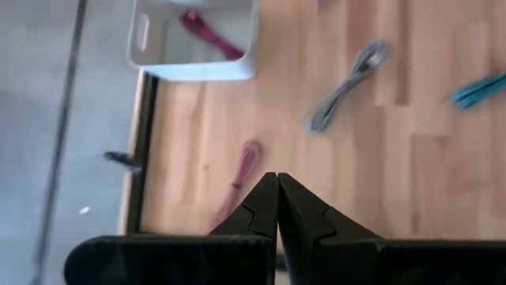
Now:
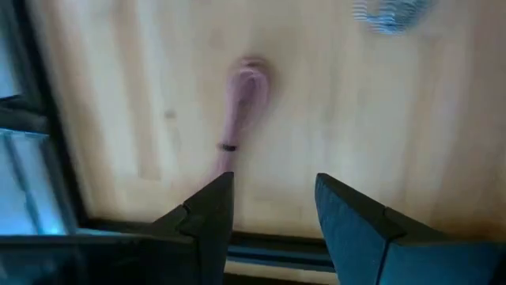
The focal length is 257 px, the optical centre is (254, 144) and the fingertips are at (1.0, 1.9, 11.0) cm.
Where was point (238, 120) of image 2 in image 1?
[243, 170]
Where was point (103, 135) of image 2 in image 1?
[167, 178]
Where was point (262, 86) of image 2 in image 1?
[256, 154]
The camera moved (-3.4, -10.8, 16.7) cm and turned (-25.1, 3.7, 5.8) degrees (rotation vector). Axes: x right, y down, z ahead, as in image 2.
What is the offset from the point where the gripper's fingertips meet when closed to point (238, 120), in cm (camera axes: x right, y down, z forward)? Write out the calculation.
Match in image 1: (243, 170)
Lens distortion: small
Corrected for the turn = (243, 170) rotated by (25.1, -3.7, -5.8) degrees = (222, 56)
Shift in y = 56 - 120 = -64 px
Pixels from centre = 56 - 144 = -88 px
Depth = (focal length · move down - pixels from centre · move ahead) / shift = (257 · (-10.8) - (-88) · 16.7) / (-64) = (-2775.6 - (-1469.6)) / (-64) = -1306 / (-64) = 20.4 cm
Right of the camera = (x - centre x) · depth / focal length = (238 - 254) · 20.4 / 257 = -1.3 cm
Down from the camera = (y - centre y) · depth / focal length = (120 - 144) · 20.4 / 257 = -1.9 cm
From the fingertips = (right, down, depth) - fingertips = (-1.3, -1.9, 20.4) - (1.0, 1.9, 11.0) = (-2.3, -3.8, 9.4) cm
Between the fingers? no
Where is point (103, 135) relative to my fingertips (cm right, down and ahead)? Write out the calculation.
Match in image 1: (167, 178)
Lens distortion: small
Corrected for the turn = (167, 178) rotated by (25.1, -3.7, -5.8) degrees = (143, 73)
Shift in y = 73 - 135 = -62 px
Pixels from centre = 73 - 144 = -71 px
Depth = (focal length · move down - pixels from centre · move ahead) / shift = (257 · (-10.8) - (-71) · 16.7) / (-62) = (-2775.6 - (-1185.7)) / (-62) = -1589.9 / (-62) = 25.6 cm
Right of the camera ≈ -15.3 cm
Down from the camera ≈ -0.9 cm
From the fingertips = (right, down, depth) - fingertips = (-15.3, -0.9, 25.6) - (1.0, 1.9, 11.0) = (-16.3, -2.8, 14.6) cm
Between the fingers? no
